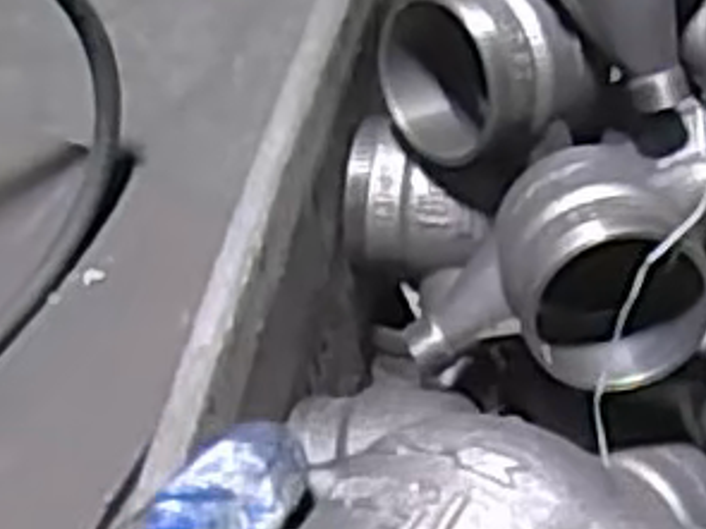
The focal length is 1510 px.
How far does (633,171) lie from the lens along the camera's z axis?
0.613 metres

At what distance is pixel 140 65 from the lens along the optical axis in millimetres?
994

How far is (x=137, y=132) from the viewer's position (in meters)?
0.961

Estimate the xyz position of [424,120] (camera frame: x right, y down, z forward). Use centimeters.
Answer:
(3.2, -6.4, 67.4)

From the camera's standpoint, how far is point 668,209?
0.597m

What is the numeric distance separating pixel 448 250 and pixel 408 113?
0.065 m

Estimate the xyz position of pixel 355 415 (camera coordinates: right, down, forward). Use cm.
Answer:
(0.1, 6.6, 66.0)

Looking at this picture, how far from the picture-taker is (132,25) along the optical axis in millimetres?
1014

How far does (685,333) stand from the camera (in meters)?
0.607

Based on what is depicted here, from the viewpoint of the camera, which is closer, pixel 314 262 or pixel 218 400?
pixel 218 400

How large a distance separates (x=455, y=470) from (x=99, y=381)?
630 millimetres

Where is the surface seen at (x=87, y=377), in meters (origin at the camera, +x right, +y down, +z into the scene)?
(-0.155, 0.066, 0.892)

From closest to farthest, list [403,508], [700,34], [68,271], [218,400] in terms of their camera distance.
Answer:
[403,508] < [218,400] < [700,34] < [68,271]

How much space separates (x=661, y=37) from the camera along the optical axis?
62.1 cm

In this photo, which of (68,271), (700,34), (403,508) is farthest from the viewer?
(68,271)

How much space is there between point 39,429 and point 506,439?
620mm

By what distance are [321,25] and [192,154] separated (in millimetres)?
309

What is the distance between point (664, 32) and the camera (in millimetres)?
619

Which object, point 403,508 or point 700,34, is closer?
point 403,508

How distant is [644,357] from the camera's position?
1.990 ft

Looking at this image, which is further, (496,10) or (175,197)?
(175,197)

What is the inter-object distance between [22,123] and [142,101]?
7.8cm

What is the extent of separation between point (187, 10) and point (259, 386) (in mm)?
478
